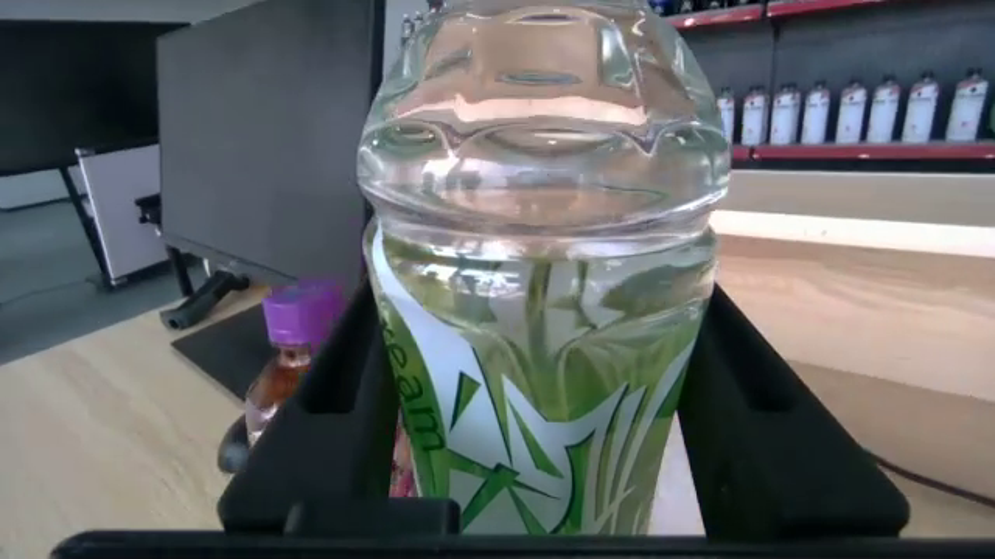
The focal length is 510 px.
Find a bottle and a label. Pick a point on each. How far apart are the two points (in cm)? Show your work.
Bottle: at (966, 121), depth ≈ 133.4 cm
Label: at (855, 93), depth ≈ 143.8 cm
Difference in the image plane ≈ 24.2 cm
Depth difference = 143.8 − 133.4 = 10.4 cm
Total distance = √(difference in the image plane² + depth difference²) = √(24.2² + 10.4²) = 26.3 cm
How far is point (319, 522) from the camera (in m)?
0.061
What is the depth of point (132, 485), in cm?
40.9
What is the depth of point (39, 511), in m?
0.394
